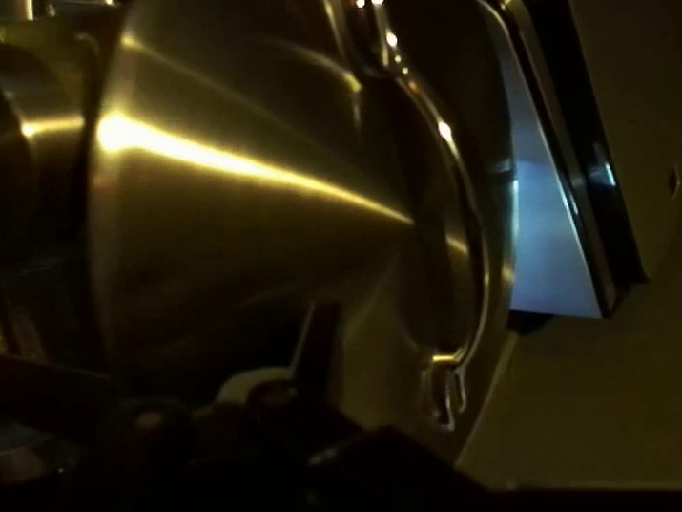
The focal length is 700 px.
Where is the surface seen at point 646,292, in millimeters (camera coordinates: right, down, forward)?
(169, 20, 375)

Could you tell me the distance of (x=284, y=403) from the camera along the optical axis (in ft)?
0.376

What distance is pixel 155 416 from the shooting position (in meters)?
0.110

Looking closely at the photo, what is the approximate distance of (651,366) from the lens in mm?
341

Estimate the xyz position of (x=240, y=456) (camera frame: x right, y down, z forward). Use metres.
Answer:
(-0.016, 0.032, 0.113)

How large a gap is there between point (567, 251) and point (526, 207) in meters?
0.031

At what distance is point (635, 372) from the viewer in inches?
13.44

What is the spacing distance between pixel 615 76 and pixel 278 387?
252 mm

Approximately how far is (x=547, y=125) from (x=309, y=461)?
0.746 feet

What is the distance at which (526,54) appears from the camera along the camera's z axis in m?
0.272

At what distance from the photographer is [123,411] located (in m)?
0.111

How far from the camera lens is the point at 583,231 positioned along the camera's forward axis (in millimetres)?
316

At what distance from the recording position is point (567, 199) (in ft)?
1.000

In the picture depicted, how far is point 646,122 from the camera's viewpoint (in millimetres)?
339

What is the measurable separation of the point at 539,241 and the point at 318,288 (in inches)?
7.19

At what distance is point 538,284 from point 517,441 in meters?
0.078

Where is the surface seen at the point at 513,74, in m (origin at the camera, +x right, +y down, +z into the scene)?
(0.069, -0.073, 0.275)
